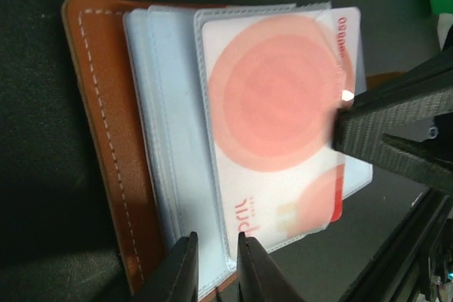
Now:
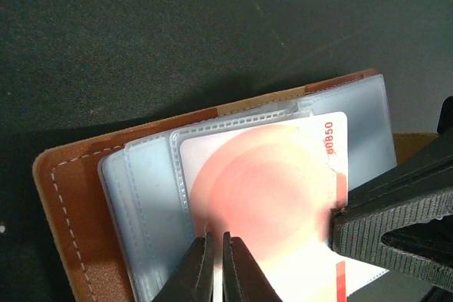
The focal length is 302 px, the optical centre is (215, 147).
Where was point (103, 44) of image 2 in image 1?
out of view
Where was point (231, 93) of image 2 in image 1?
hidden
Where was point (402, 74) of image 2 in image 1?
hidden
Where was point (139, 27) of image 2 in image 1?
out of view
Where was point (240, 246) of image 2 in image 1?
on the gripper
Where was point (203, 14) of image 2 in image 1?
out of view
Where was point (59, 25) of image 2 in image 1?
out of view
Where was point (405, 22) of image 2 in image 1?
out of view
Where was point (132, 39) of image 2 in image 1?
out of view
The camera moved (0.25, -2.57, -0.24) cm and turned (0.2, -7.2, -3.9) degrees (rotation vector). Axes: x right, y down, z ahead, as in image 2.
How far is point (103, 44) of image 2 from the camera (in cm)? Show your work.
Match in image 1: out of view, so can't triangulate
Depth ~ 8.5 cm
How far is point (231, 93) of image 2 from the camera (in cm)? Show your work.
Match in image 1: hidden, so can't triangulate
Depth ~ 11.3 cm
